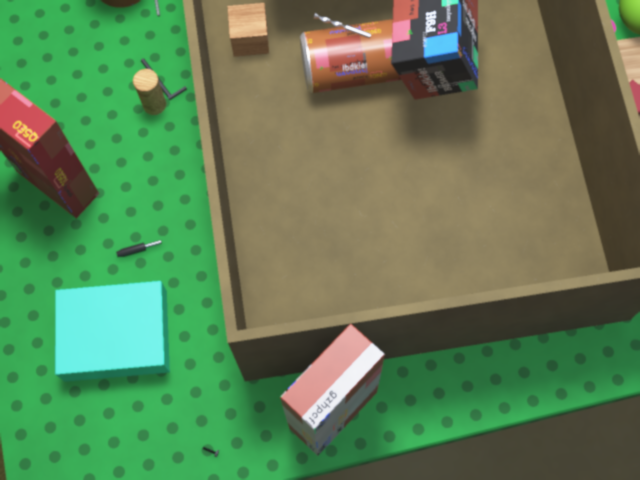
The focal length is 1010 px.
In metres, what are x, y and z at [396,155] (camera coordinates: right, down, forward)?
(0.083, -0.092, 1.097)

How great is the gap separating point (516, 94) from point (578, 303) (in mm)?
292

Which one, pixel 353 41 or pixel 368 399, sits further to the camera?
pixel 353 41

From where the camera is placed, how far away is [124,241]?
1.073 metres

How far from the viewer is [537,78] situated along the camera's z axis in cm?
112.5

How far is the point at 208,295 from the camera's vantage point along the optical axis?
41.40 inches

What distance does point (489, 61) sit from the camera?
113.3 cm

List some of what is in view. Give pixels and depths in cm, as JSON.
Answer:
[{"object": "cube", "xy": [248, 29], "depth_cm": 110.5}, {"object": "box", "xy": [111, 331], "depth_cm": 100.2}]

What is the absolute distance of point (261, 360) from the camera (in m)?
0.944

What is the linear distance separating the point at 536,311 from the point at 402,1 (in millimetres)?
336

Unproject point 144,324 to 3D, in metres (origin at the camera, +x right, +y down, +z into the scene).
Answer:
(-0.175, 0.084, 1.004)

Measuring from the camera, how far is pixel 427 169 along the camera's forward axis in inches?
42.96

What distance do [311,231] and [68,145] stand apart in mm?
267

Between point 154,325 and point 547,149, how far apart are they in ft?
1.513

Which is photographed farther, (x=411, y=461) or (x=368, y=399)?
(x=411, y=461)

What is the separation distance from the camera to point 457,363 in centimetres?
102.4

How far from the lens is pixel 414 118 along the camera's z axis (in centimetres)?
111.1

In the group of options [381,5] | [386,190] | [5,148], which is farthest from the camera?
[381,5]
